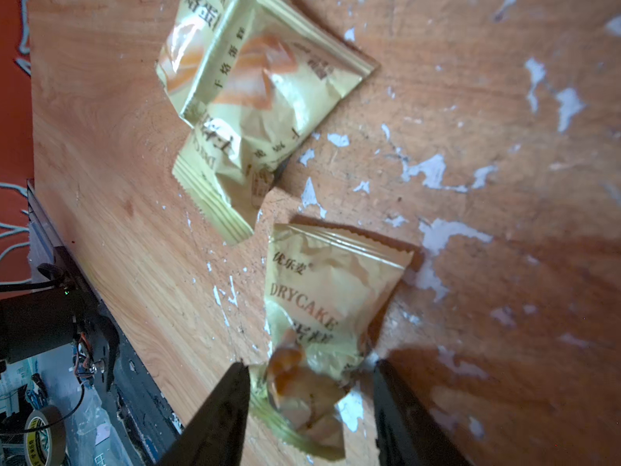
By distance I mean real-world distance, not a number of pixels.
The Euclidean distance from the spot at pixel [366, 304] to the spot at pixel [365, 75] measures 6.9 cm.
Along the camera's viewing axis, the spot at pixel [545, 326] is 6.9 cm out.
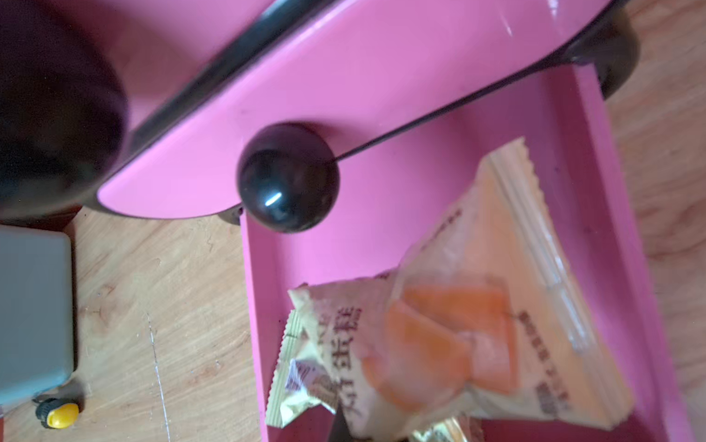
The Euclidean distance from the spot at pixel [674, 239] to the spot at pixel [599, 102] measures 6.4 cm.
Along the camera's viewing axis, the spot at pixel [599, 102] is 8.9 cm out.
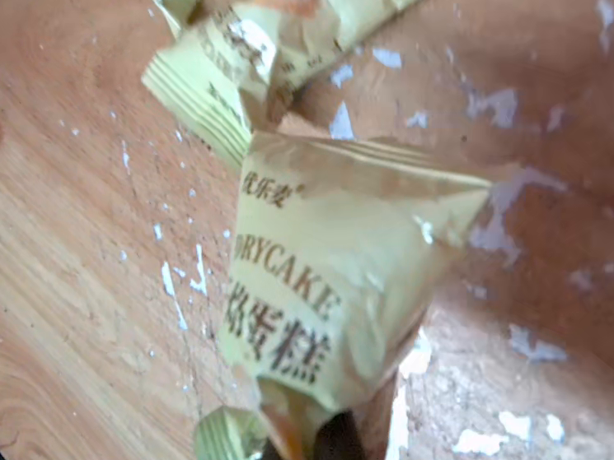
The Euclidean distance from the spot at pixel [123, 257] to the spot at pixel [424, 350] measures 11.9 cm.
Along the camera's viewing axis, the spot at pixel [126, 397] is 22.0 cm out.
